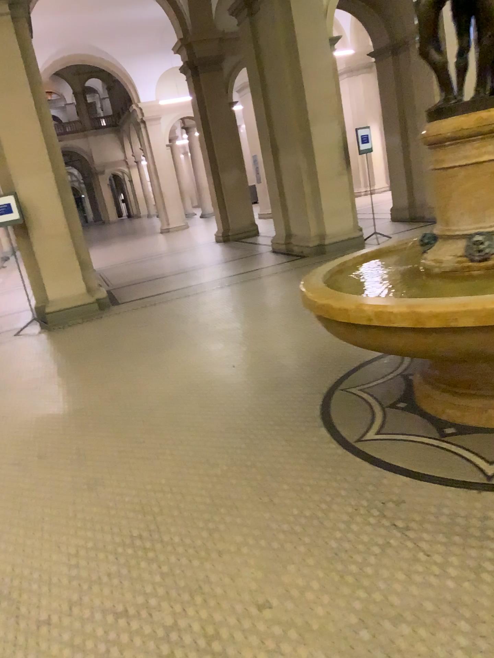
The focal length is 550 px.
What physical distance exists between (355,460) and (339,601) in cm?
90

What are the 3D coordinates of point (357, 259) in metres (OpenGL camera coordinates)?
(0.72, 0.40, -3.52)

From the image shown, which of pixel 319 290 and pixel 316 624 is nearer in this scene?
pixel 316 624

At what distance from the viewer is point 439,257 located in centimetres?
280

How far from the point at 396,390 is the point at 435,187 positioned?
123 centimetres

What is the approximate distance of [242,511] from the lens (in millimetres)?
2424

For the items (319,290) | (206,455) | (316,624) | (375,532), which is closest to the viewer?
(316,624)

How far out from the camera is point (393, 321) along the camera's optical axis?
89.3 inches

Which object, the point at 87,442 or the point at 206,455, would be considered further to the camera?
the point at 87,442

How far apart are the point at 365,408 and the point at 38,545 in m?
1.83

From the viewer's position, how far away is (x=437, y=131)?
8.61 feet

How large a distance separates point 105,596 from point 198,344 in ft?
10.00

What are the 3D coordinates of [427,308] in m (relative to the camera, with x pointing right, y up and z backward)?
(0.72, 0.05, -2.15)

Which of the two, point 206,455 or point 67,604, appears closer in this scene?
point 67,604

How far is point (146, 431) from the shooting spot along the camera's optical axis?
3.46 meters

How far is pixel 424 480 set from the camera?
7.81ft

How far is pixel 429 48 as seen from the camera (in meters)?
2.62

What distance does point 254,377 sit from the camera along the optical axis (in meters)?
4.00

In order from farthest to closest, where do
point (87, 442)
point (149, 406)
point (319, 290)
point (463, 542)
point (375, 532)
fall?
1. point (149, 406)
2. point (87, 442)
3. point (319, 290)
4. point (375, 532)
5. point (463, 542)

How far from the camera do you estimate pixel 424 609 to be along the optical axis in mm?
1729

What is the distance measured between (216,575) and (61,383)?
3107 mm

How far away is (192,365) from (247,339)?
61cm

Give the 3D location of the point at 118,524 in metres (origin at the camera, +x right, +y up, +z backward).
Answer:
(-0.58, -0.93, -2.51)
